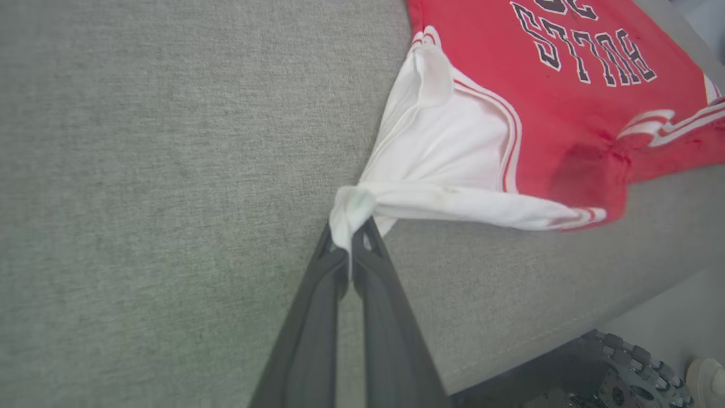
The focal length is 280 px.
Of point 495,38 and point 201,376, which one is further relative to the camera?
point 495,38

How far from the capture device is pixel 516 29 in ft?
0.677

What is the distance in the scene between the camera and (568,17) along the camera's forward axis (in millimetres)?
235

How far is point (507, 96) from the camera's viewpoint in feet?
0.600

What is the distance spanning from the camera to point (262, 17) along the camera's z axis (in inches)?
5.96

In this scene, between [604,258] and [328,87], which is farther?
[604,258]

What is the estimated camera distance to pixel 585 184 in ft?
0.610

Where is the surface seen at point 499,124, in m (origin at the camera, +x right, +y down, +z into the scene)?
(0.086, -0.045, 0.170)

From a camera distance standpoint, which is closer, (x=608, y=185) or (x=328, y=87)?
(x=328, y=87)

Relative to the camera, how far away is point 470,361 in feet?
0.463

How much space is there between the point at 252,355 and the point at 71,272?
76 mm

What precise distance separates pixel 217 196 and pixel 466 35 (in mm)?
188

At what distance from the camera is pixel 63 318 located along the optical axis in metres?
0.097

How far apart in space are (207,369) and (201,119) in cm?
10.7

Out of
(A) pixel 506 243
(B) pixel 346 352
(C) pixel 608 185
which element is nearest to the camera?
(B) pixel 346 352

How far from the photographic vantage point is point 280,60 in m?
0.145

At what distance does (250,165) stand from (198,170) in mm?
22

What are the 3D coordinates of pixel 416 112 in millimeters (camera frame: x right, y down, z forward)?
(31, -47, 153)

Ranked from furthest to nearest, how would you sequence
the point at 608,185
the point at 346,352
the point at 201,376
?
the point at 608,185
the point at 346,352
the point at 201,376

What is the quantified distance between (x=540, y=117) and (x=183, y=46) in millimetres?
219

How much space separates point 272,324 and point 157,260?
0.053 m

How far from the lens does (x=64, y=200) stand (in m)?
0.105

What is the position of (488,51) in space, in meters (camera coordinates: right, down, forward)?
(0.089, -0.101, 0.191)
